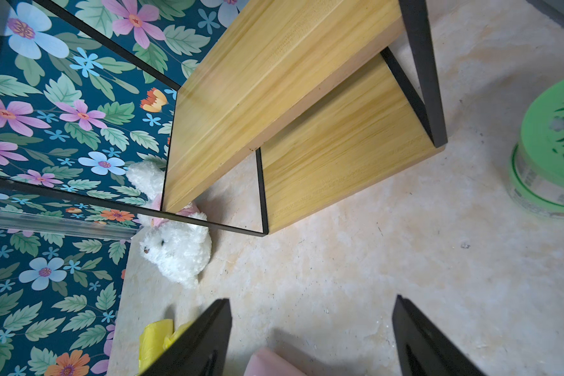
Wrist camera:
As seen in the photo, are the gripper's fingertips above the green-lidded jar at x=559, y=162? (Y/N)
N
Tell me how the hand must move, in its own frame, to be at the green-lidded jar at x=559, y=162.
14.1 centimeters right, then 4.4 centimeters up, then 5.7 centimeters forward
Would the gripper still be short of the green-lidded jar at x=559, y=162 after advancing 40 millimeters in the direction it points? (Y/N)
Y
